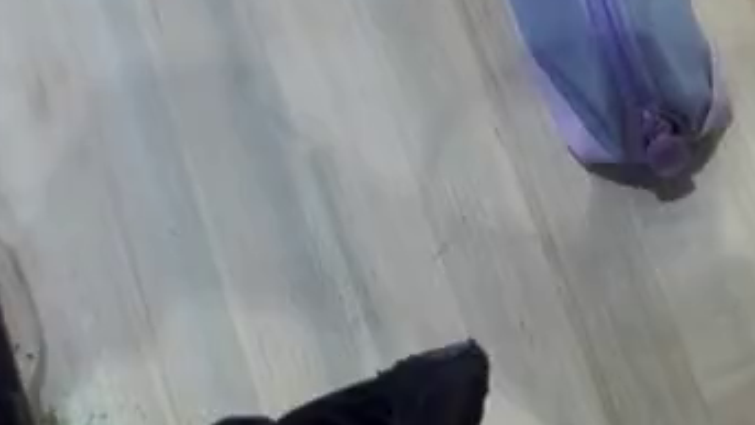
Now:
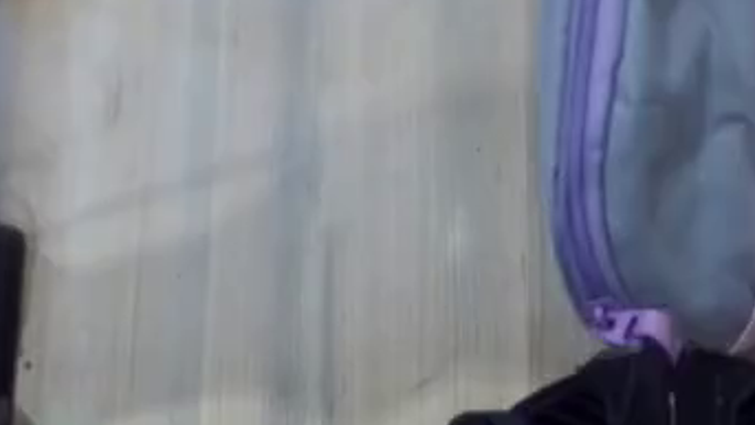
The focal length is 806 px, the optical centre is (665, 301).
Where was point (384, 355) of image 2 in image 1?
[400, 238]
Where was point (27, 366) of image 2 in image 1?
[29, 358]
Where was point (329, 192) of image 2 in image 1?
[301, 124]
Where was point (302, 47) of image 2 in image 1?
[231, 10]
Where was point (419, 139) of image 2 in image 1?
[372, 62]
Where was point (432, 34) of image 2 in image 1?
out of view
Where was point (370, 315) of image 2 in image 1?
[377, 211]
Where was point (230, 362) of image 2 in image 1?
[253, 287]
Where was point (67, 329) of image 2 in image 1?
[63, 312]
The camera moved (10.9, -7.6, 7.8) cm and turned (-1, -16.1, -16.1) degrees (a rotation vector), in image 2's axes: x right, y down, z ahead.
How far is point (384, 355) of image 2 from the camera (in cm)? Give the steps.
Match in image 1: (400, 238)
Lens distortion: small
Without the rotation = (400, 238) rotated by (1, 16.1, 16.1) degrees = (660, 190)
Shift in x = 660 - 384 = 276 px
Pixels from centre = 660 - 665 = -5 px
Depth = (focal length * move right - pixels from centre * move ahead) / shift = (806 * 10.9 - (-5) * 7.8) / 276 = (8785.4 - (-39)) / 276 = 8824.4 / 276 = 32.0 cm
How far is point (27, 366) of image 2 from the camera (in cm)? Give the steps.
Match in image 1: (29, 358)
Lens distortion: small
Without the rotation = (29, 358) rotated by (1, 16.1, 16.1) degrees = (343, 214)
Shift in x = 343 - 27 = 316 px
Pixels from centre = 343 - 665 = -322 px
Depth = (focal length * move right - pixels from centre * move ahead) / shift = (806 * 10.9 - (-322) * 7.8) / 316 = (8785.4 - (-2511.6)) / 316 = 11297 / 316 = 35.8 cm
